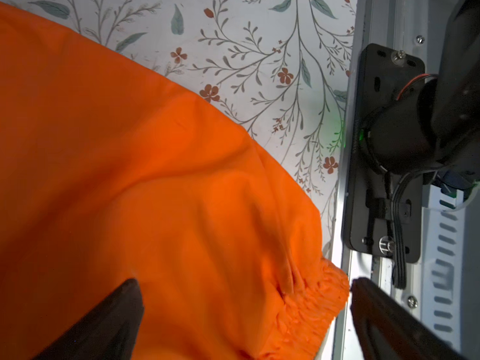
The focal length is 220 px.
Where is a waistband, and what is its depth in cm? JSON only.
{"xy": [313, 294], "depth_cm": 15.4}
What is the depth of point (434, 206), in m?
0.210
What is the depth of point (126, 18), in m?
0.204
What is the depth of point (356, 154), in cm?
20.5
